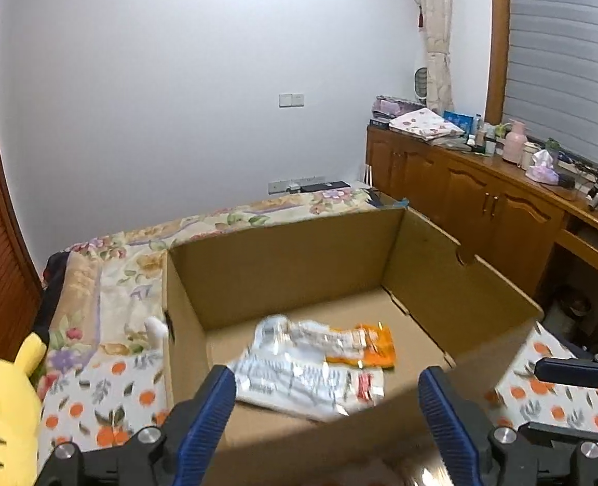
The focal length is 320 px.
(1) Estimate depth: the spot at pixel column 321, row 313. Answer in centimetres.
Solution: 40.3 cm
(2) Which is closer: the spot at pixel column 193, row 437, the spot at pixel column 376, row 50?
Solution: The spot at pixel column 193, row 437
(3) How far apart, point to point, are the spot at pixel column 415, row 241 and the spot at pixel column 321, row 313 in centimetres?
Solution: 15.1 cm
